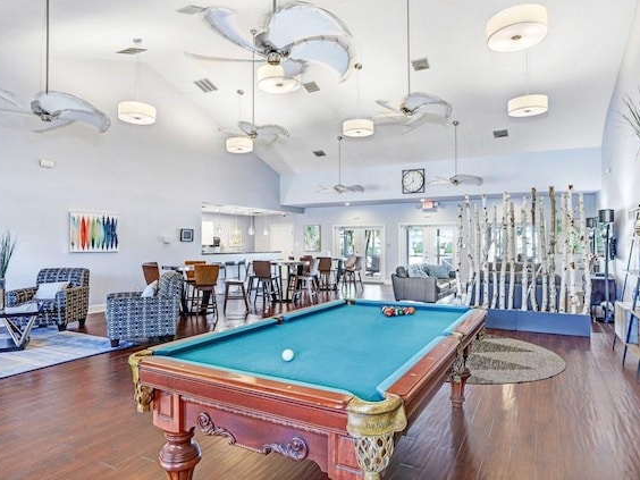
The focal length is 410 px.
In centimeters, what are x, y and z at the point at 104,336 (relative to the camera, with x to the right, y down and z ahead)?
(-313, 140, 607)

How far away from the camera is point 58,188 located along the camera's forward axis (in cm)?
757

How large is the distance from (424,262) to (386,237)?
57.9 inches

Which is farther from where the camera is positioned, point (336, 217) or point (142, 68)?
point (336, 217)

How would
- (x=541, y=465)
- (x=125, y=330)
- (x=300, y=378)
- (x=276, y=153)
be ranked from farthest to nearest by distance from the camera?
1. (x=276, y=153)
2. (x=125, y=330)
3. (x=541, y=465)
4. (x=300, y=378)

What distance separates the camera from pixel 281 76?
5.31 m

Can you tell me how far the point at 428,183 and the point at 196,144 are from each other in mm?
5945

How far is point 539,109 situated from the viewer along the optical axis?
19.7 feet

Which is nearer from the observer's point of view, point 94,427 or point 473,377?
point 94,427

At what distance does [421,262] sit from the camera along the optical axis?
13.0 metres

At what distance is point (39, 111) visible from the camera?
5.26m

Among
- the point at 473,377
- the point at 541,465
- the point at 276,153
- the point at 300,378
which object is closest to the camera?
the point at 300,378

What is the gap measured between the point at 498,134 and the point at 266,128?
572cm

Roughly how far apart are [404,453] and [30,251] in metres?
7.24

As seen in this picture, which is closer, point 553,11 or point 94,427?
point 94,427

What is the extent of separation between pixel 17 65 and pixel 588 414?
29.7 feet

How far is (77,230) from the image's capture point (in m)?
7.79

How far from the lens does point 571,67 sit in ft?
23.2

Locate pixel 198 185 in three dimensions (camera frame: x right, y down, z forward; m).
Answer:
(-3.00, -1.34, 10.23)

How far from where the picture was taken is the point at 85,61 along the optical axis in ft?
25.2

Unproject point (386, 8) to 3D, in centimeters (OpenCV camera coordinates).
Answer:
(99, -343, 610)

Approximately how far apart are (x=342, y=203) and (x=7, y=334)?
9304 millimetres

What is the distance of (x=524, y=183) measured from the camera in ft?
32.7
